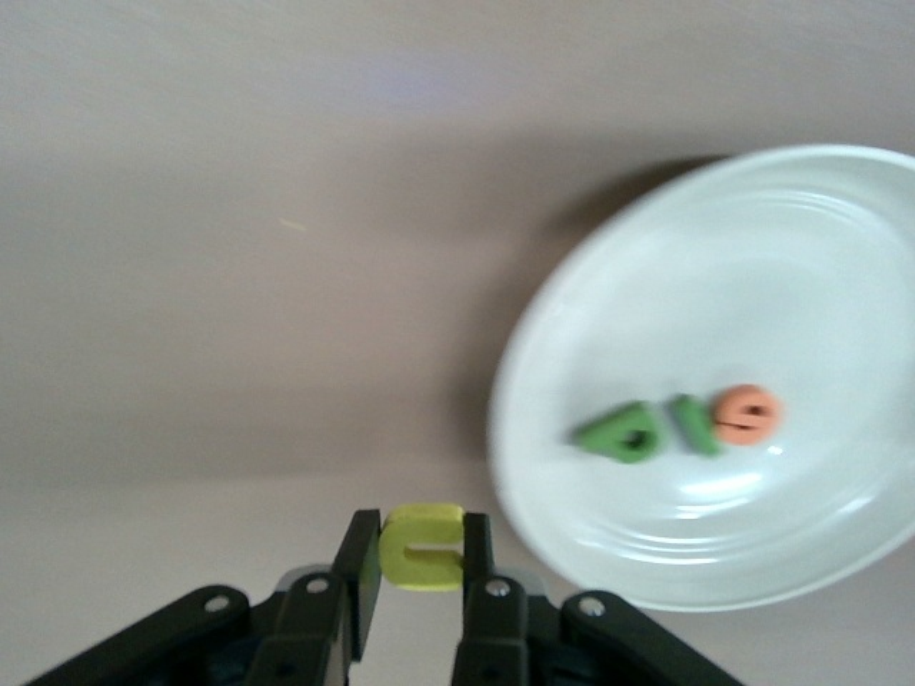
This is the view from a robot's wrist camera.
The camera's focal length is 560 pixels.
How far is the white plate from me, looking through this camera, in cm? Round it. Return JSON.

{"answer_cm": 20}

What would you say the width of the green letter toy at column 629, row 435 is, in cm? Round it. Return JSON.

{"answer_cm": 3}

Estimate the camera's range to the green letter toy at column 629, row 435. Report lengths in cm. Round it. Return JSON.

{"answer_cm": 23}

